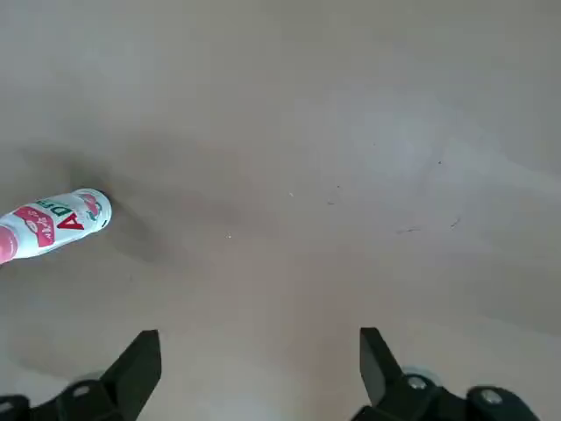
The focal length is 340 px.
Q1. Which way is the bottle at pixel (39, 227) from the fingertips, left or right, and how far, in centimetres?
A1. left: 25.8 centimetres

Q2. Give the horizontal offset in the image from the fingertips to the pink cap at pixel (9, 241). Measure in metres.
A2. left: 0.260 metres

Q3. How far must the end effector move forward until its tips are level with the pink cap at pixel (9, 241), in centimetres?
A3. ~17.6 centimetres

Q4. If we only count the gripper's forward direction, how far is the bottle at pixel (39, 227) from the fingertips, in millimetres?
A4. ~216 millimetres

